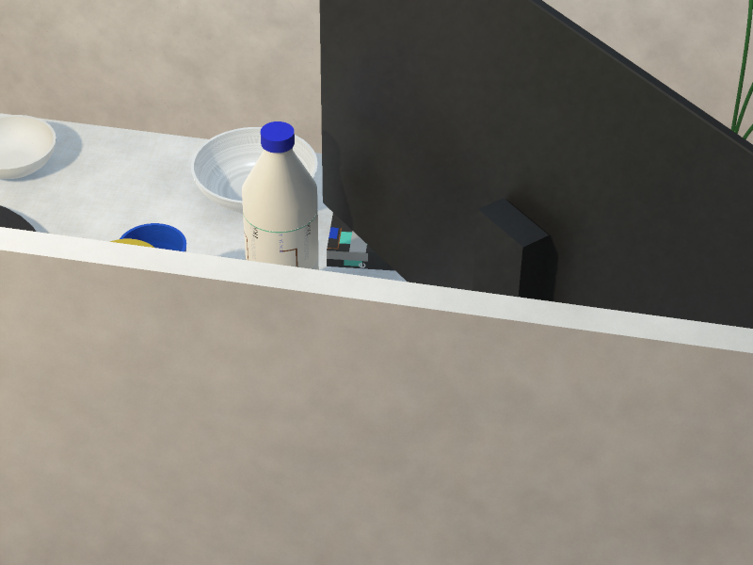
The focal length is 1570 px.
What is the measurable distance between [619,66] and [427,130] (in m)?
0.27

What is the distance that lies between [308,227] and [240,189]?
0.833 feet

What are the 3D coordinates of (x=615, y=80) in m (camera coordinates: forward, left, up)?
(1.044, -0.159, 0.134)

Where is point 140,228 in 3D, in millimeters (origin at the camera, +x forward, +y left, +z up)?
(1495, 225, 52)

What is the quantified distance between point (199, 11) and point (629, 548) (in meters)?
1.26

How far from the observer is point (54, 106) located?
2.21m

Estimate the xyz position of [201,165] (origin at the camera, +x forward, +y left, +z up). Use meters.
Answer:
(1.660, 0.185, 0.124)

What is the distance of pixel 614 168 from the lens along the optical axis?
3.548ft

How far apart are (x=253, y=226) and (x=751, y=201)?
0.57m

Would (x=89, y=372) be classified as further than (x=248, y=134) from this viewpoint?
No

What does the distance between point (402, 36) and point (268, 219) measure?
24.2 centimetres

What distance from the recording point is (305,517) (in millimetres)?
1025

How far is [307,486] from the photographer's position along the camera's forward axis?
1.00 meters

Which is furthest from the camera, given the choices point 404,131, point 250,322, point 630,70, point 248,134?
point 248,134

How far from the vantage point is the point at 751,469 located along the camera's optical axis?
0.92 meters

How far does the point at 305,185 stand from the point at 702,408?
1.956 feet

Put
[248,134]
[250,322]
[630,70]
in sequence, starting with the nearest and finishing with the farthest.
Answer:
[250,322], [630,70], [248,134]

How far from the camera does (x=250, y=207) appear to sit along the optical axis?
1.41 m

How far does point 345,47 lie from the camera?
1336 millimetres

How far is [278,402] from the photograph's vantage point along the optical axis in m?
0.96

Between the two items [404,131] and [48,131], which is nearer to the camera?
[404,131]

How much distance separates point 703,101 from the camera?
2004 millimetres
